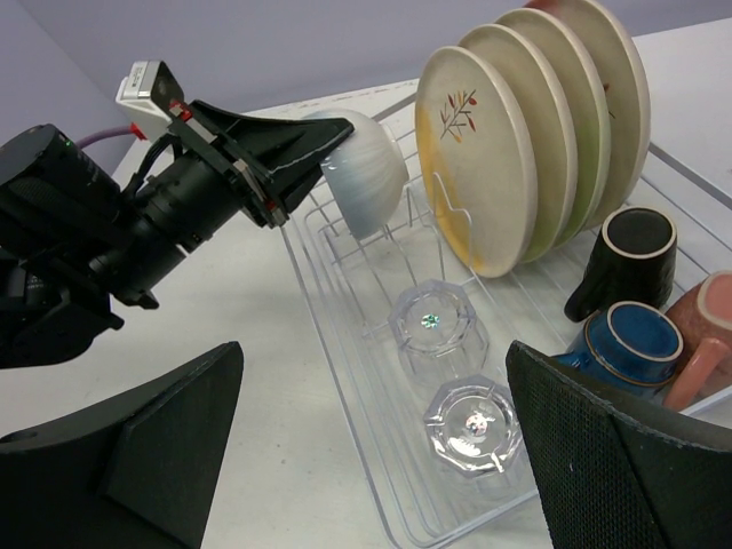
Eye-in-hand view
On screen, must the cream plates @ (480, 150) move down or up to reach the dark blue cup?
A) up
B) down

B

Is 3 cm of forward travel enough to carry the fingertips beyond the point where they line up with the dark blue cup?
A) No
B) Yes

A

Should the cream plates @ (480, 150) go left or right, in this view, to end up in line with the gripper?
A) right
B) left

B

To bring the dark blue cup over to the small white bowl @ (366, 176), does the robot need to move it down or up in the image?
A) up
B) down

A

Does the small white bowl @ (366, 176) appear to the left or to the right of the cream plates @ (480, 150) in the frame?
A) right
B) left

B

